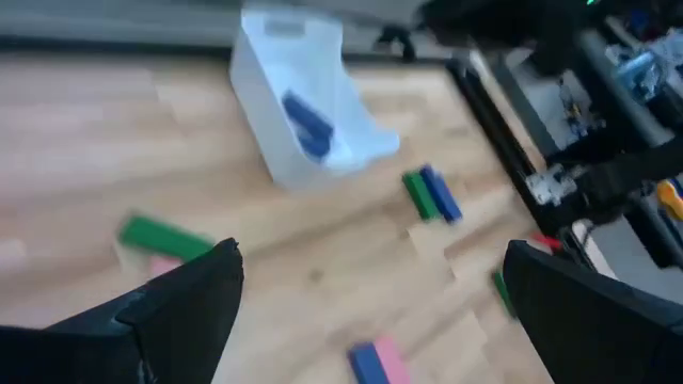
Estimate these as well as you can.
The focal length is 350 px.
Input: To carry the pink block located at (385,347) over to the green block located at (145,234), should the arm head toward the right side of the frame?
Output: no
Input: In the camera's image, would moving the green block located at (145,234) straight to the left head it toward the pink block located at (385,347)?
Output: no
